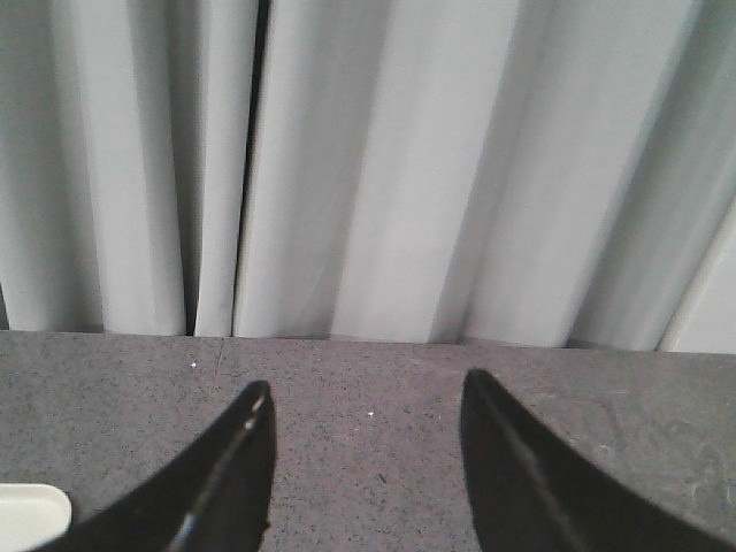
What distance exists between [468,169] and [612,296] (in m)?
0.287

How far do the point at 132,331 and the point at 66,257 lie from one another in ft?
0.354

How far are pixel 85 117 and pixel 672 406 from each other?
682 mm

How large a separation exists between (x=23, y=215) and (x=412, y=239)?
1.301 feet

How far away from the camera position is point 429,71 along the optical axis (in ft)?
1.764

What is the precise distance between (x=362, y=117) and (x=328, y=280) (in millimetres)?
200

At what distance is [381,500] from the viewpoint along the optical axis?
498mm

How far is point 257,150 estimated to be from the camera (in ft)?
1.787

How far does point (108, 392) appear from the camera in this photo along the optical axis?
1.859ft

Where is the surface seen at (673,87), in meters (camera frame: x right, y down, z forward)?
(0.316, -0.179, 0.585)

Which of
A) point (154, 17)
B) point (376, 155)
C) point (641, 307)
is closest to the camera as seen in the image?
point (154, 17)

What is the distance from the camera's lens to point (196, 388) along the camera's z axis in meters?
0.584

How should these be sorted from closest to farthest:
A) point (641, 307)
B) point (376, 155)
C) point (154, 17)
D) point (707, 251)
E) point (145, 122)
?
point (154, 17) → point (145, 122) → point (376, 155) → point (707, 251) → point (641, 307)

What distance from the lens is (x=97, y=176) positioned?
1.815ft

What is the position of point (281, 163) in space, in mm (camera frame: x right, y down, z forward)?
(-81, -96, 548)

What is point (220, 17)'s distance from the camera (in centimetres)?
47.4

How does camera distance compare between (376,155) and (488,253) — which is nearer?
(376,155)

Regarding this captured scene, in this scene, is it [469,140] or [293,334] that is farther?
[293,334]

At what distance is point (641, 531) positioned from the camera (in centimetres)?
6.2

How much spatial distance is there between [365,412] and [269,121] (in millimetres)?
304

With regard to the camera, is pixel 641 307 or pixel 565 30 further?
pixel 641 307

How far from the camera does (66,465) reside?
493 millimetres

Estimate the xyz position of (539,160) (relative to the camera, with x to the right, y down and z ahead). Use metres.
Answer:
(0.188, -0.109, 0.609)
